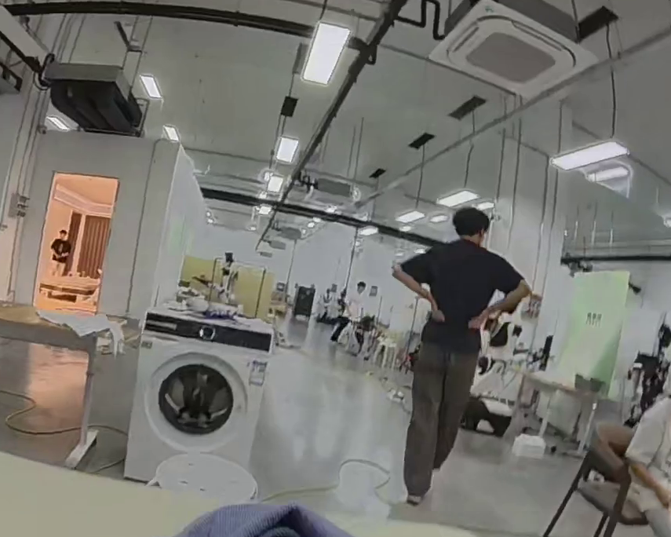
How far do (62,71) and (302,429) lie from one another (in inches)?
207.80

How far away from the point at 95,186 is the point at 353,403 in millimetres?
5407

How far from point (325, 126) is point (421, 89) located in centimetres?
231.3

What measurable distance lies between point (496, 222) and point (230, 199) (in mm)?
4665

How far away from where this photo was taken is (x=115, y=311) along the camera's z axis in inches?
244.89

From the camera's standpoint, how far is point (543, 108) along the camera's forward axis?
715.6 centimetres

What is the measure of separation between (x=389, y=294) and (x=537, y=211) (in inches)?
122.44

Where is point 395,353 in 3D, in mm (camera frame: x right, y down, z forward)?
(1138, 1529, 8141)

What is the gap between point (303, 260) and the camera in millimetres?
8181

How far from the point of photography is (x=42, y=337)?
5.291ft

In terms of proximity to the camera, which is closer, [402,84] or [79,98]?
[79,98]

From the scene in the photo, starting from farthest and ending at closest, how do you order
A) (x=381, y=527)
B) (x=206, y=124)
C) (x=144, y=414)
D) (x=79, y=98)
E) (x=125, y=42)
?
(x=206, y=124)
(x=125, y=42)
(x=79, y=98)
(x=144, y=414)
(x=381, y=527)

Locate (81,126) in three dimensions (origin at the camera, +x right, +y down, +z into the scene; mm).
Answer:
(-3752, -2381, 5996)

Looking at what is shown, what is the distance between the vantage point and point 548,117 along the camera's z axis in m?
7.158

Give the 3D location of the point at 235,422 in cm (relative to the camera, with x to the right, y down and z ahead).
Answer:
(-44.6, 69.5, 189.4)

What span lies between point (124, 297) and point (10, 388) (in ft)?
12.615

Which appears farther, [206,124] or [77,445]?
[206,124]

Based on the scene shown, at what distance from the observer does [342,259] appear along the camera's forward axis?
8364 mm

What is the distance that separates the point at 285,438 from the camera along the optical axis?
3064 millimetres

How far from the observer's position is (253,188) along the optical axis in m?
9.111

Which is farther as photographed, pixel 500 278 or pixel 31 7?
pixel 31 7

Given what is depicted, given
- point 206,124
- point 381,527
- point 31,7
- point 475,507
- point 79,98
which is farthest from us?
point 206,124

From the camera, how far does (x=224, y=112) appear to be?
28.539 ft
